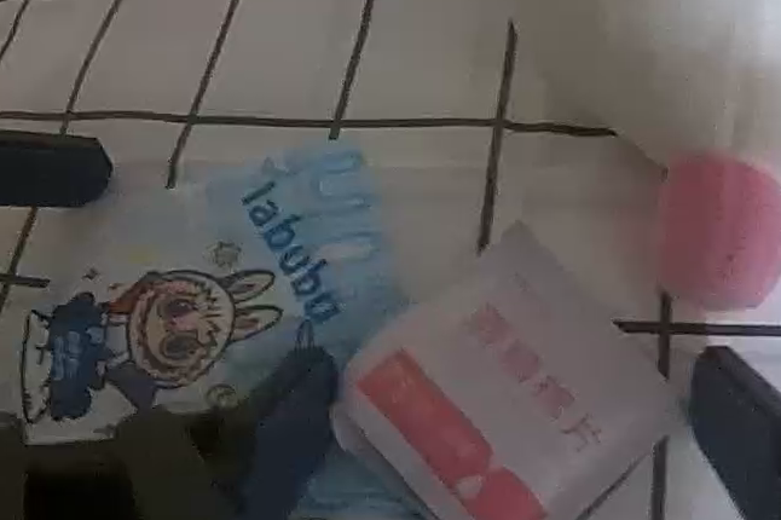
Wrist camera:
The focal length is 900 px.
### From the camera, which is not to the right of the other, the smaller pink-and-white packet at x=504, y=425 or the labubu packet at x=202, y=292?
The labubu packet.

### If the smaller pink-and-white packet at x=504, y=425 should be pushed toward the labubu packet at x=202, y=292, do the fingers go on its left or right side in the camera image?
Right.

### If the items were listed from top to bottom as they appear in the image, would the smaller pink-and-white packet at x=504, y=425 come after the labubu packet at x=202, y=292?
Yes.

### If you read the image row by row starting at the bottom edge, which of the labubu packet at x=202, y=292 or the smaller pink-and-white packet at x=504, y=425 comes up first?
The smaller pink-and-white packet.

